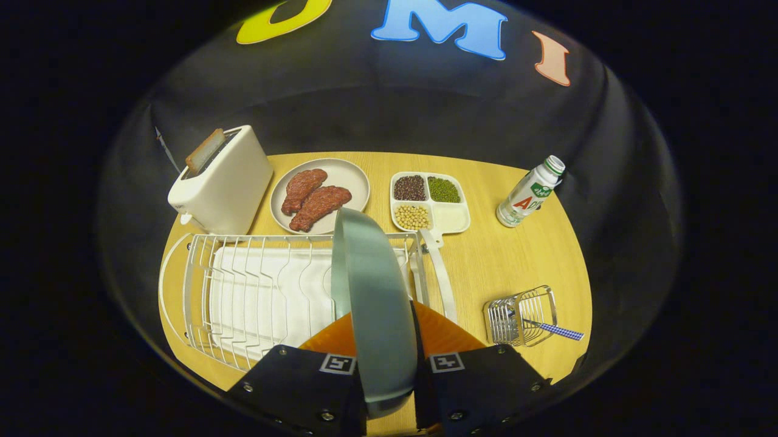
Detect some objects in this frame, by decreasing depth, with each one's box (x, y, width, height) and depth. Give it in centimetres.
round white plate: [270, 158, 100, 77]; 41.2 cm
brown meat piece: [281, 168, 47, 47]; 37.4 cm
white divided dish: [389, 172, 81, 75]; 36.6 cm
brown meat piece: [289, 186, 63, 46]; 35.4 cm
white green bottle: [496, 155, 69, 73]; 29.4 cm
metal wire basket: [484, 285, 73, 62]; 22.4 cm

